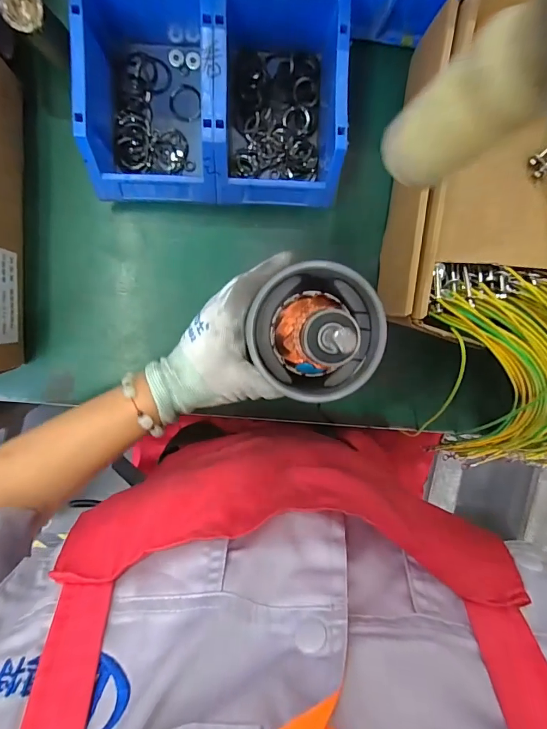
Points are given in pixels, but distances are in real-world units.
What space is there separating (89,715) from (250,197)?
0.36 metres

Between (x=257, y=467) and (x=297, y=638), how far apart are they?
0.10m

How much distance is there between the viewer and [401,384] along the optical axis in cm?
43.3

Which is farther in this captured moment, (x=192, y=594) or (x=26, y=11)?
(x=26, y=11)

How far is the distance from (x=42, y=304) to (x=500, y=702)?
0.43m

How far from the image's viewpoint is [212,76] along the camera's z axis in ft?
1.02

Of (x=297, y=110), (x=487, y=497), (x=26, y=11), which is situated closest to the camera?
(x=26, y=11)

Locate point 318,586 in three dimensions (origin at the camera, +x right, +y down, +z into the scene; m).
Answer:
(0.023, 0.112, 0.206)

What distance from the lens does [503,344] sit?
1.098ft

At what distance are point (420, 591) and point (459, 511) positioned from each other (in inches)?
47.31

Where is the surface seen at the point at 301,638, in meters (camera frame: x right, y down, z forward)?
(0.012, 0.124, 0.186)

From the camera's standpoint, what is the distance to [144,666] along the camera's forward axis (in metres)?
0.17

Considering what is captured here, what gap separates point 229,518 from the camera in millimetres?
220

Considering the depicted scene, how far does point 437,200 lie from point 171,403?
0.860ft

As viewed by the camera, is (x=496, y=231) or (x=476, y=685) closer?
(x=476, y=685)

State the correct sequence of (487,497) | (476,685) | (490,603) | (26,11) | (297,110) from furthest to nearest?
(487,497) → (297,110) → (26,11) → (490,603) → (476,685)

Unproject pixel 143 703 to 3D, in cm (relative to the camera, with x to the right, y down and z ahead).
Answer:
(-5.0, 13.1, 15.7)

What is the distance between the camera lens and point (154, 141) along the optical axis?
1.237ft

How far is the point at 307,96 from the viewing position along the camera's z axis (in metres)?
0.38

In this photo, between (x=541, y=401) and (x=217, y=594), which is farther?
(x=541, y=401)

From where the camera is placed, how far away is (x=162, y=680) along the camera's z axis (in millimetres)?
163

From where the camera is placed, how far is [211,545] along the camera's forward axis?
21.7 cm

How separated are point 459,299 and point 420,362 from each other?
3.46 inches
